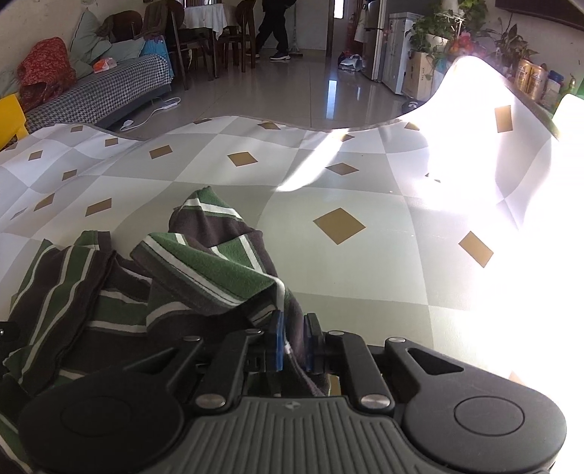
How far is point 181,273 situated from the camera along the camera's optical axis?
13.5 cm

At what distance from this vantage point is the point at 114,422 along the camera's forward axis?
4.0 centimetres

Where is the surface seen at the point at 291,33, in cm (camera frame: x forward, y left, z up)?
(360.2, 0.0, 324.3)

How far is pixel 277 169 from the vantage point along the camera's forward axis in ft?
1.501

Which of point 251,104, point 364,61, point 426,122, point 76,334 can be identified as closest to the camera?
point 76,334

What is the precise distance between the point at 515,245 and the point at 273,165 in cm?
39.7

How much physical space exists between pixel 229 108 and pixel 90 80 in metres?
0.882

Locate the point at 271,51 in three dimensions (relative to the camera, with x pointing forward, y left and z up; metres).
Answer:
(3.677, 0.321, 2.915)

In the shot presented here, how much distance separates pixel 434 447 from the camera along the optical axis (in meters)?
0.037

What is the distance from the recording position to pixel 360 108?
67.81 inches

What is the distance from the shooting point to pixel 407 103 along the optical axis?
1.613 meters

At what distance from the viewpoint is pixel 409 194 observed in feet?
1.240

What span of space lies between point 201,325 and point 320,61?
4.135m

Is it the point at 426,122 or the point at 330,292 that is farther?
the point at 426,122

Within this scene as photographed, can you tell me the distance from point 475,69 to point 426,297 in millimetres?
460

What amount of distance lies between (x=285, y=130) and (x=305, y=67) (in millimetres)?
2902

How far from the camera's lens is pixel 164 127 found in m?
1.333

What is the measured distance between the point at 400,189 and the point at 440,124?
9.28 inches

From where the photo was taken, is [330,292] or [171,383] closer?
[171,383]

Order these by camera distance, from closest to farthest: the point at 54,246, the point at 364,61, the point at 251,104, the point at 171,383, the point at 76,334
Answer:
the point at 171,383 < the point at 76,334 < the point at 54,246 < the point at 251,104 < the point at 364,61

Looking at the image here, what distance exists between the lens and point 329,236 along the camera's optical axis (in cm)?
28.8

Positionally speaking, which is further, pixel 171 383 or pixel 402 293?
pixel 402 293

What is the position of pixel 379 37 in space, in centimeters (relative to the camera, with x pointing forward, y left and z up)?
(204.8, -81.7, 188.1)
